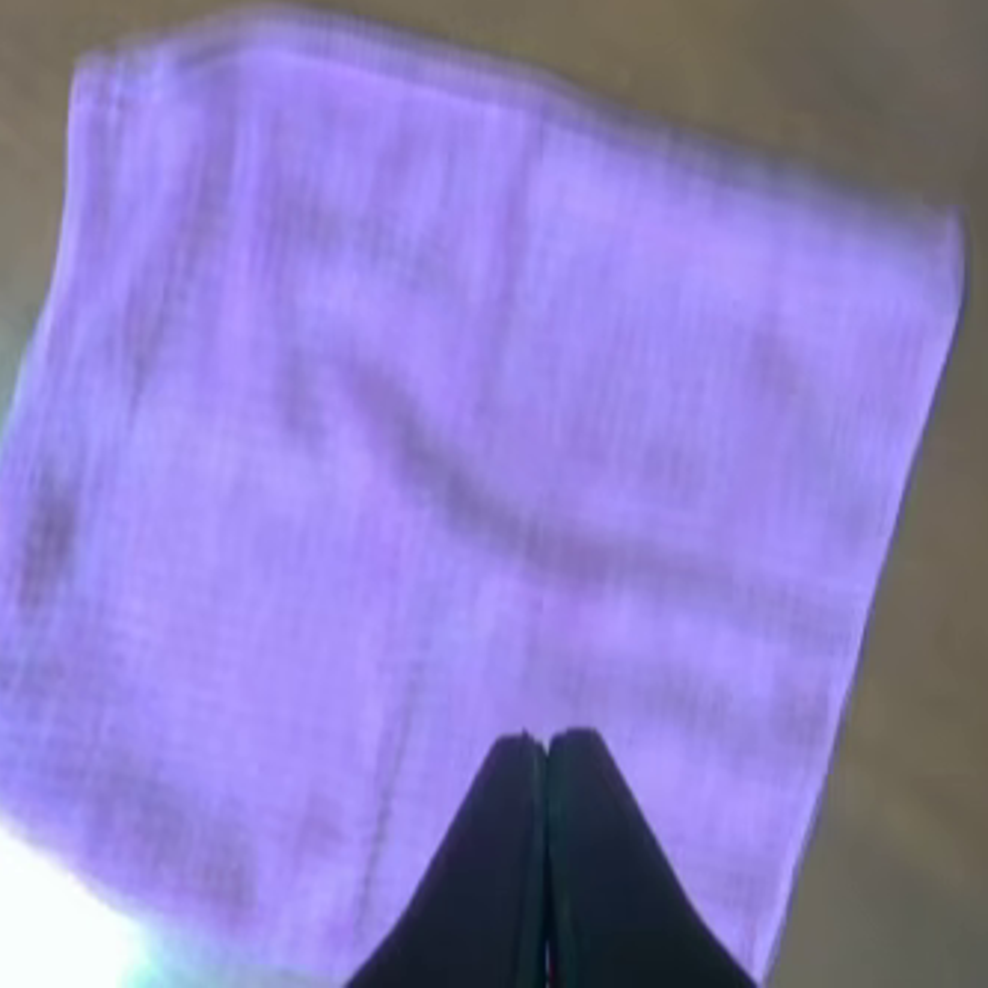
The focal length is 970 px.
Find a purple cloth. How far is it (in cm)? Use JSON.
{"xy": [467, 419], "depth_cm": 31.3}
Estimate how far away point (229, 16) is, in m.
0.311
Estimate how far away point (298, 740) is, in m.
0.318
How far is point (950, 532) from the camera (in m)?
0.315
